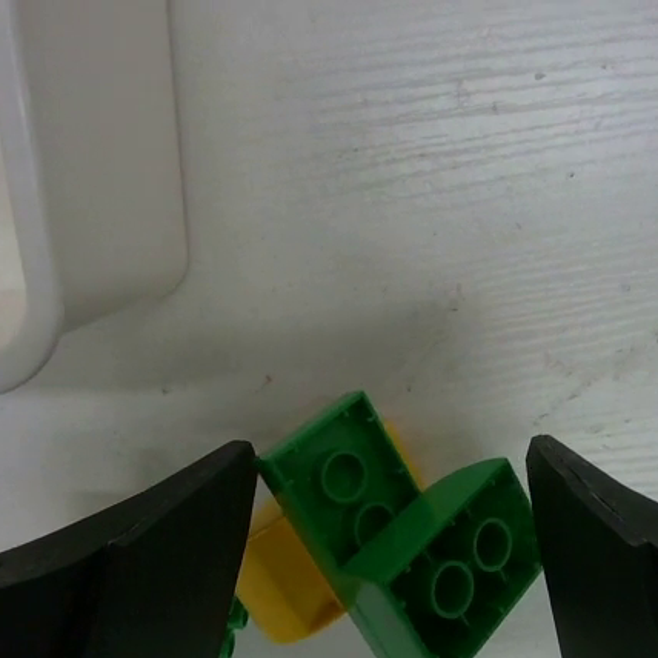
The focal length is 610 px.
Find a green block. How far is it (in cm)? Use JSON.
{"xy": [434, 583], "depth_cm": 13.0}
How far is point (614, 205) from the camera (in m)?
0.179
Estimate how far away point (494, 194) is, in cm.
17.8
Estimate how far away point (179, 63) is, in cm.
17.0
